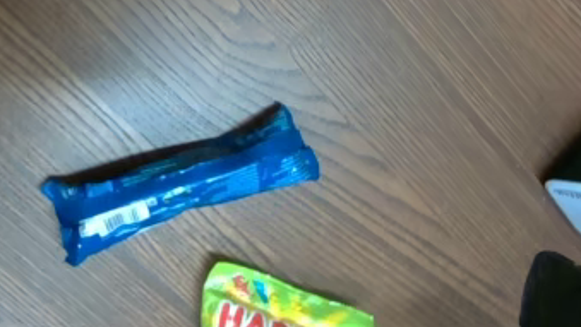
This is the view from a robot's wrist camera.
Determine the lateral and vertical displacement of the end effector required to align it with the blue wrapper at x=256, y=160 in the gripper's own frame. 0.024 metres right, 0.153 metres down
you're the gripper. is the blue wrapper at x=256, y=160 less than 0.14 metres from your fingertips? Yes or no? no
